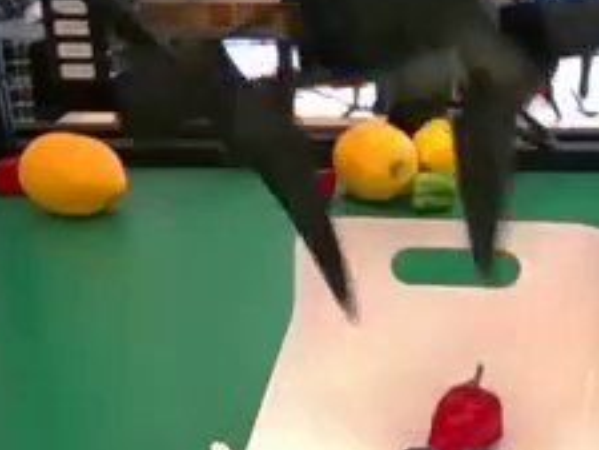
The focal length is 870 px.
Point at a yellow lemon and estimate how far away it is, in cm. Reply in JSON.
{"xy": [73, 177], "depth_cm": 58.9}
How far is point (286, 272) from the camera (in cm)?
54.1
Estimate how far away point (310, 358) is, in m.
0.366
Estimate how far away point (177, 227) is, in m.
0.608
